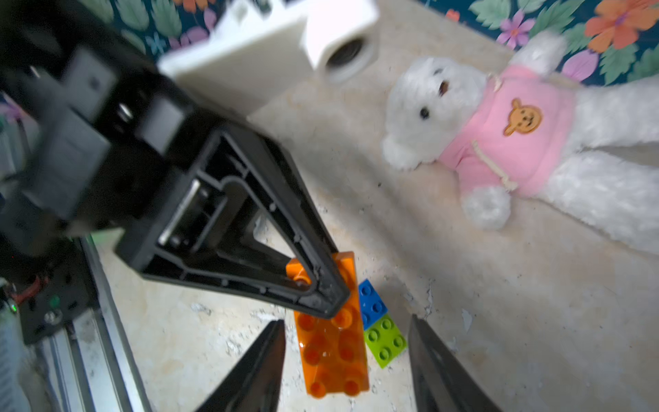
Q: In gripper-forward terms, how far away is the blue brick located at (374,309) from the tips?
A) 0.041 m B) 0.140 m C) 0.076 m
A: C
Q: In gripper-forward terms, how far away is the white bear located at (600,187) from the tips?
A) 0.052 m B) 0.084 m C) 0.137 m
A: C
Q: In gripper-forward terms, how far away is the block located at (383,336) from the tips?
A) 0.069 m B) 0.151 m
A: A
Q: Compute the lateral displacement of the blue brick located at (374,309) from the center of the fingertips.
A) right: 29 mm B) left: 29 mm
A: A
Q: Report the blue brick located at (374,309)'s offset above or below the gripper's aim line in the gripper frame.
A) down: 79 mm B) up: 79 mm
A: A
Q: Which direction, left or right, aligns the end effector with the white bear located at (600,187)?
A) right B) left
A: A
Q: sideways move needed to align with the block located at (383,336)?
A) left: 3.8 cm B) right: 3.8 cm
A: B
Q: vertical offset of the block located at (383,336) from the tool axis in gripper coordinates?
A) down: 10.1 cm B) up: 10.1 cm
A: A
